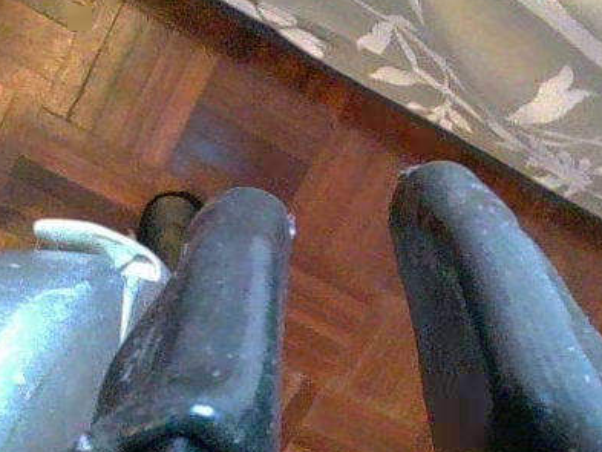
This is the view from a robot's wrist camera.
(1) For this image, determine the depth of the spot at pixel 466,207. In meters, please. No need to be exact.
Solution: Around 0.08 m.
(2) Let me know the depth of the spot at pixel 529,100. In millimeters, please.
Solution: Around 315 mm.
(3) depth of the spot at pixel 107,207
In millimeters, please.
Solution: Around 651 mm.
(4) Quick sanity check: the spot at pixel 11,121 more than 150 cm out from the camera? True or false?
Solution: False.
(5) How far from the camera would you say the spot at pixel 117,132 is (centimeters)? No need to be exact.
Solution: Around 64 cm.
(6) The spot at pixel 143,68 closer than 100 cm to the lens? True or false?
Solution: True.
